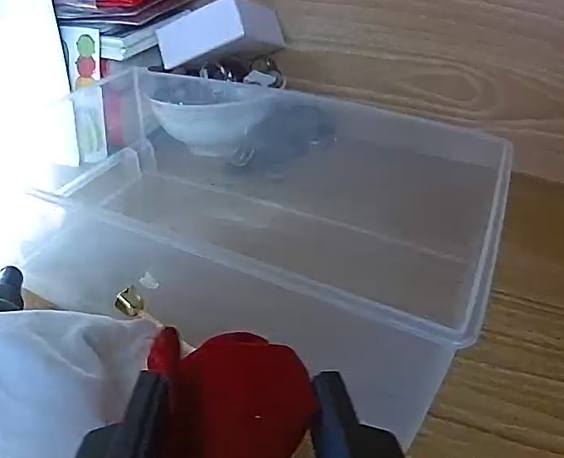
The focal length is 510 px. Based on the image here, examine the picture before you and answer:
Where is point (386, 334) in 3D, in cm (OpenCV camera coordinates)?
(3.1, 3.1, 14.9)

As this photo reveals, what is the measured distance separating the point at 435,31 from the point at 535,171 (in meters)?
0.133

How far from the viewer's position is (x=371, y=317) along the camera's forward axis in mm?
146

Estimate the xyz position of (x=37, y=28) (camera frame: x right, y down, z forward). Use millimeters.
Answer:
(-173, -149, 324)

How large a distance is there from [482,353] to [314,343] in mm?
107

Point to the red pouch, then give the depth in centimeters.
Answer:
(235, 433), 10.1 centimeters

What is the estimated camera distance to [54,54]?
333mm

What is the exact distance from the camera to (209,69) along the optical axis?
36.1cm

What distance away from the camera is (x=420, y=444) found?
18.6 centimetres

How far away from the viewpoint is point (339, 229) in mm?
310

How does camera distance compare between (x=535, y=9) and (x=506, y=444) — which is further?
(x=535, y=9)

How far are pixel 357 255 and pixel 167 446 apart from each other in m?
0.202

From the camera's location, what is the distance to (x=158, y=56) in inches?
14.78

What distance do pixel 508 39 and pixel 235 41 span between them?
20.0 centimetres

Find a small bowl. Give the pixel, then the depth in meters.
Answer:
(211, 122), 0.340 meters

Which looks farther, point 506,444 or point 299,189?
point 299,189

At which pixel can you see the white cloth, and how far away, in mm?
(12,400), 129 mm

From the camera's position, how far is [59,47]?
1.082ft

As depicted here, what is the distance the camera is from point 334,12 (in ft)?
1.232

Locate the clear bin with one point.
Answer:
[410,250]

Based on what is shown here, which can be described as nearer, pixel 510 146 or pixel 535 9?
pixel 510 146
